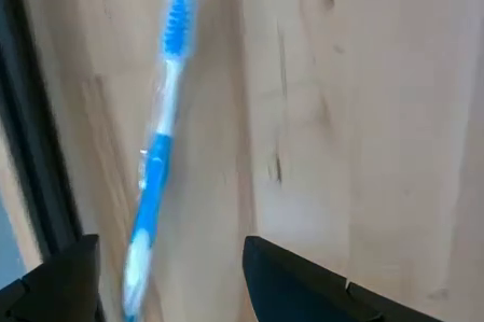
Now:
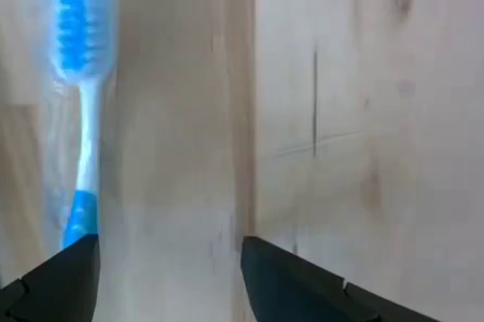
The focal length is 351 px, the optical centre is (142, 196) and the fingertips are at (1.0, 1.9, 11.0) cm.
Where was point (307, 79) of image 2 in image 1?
[276, 47]
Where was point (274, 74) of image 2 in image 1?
[256, 46]
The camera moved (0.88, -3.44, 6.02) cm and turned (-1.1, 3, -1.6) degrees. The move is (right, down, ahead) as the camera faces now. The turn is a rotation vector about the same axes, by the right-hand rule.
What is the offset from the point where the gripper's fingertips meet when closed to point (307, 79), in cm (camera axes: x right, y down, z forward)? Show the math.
Same point in image 1: (276, 47)
Lens distortion: small
Without the rotation = (276, 47) rotated by (1.1, -3, 1.6) degrees = (260, 45)
Disparity in x = 260 − 307 = -47 px
Pixels from centre = 260 − 142 = 118 px
Depth = (focal length × move right − pixels from centre × move ahead) / disparity = (351 × 0.88 − 118 × 6.02) / (-47) = (308.88 − 710.36) / (-47) = -401.48 / (-47) = 8.5 cm
Right of the camera = (x − centre x) × depth / focal length = (307 − 142) × 8.5 / 351 = 4.0 cm
Down from the camera = (y − centre y) × depth / focal length = (79 − 196) × 8.5 / 351 = -2.8 cm
Offset = (right, down, depth) − fingertips = (4.0, -2.8, 8.5) − (1.0, 1.9, 11.0) = (3.0, -4.7, -2.5) cm
Between the fingers? no
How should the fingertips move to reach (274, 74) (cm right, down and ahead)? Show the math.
Same point in image 1: (256, 46)
Lens distortion: small
Without the rotation = (256, 46) rotated by (1.1, -3, 1.6) degrees = (241, 43)
Disparity in x = 241 − 274 = -33 px
Pixels from centre = 241 − 142 = 99 px
Depth = (focal length × move right − pixels from centre × move ahead) / disparity = (351 × 0.88 − 99 × 6.02) / (-33) = (308.88 − 595.98) / (-33) = -287.1 / (-33) = 8.7 cm
Right of the camera = (x − centre x) × depth / focal length = (274 − 142) × 8.7 / 351 = 3.3 cm
Down from the camera = (y − centre y) × depth / focal length = (74 − 196) × 8.7 / 351 = -3.0 cm
Offset = (right, down, depth) − fingertips = (3.3, -3.0, 8.7) − (1.0, 1.9, 11.0) = (2.3, -4.9, -2.3) cm
Between the fingers? no
